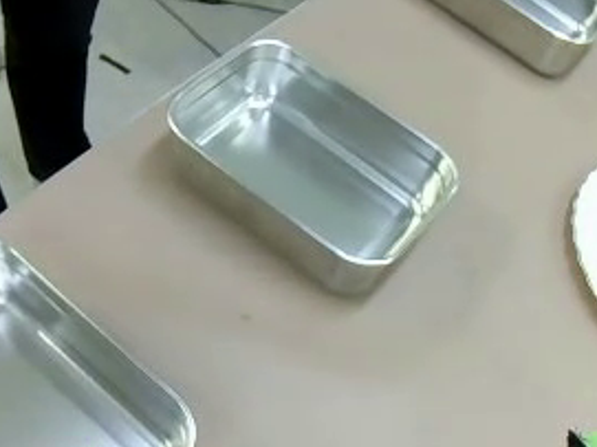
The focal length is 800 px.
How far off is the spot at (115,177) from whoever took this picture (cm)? ~54.3 cm.
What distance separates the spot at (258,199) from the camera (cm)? ~49.8 cm.
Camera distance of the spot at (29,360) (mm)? ~452 mm.
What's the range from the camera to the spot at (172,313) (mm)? ~496 mm.
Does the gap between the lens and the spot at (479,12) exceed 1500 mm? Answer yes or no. No.
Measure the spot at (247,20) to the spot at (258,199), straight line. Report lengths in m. ~1.607 m.
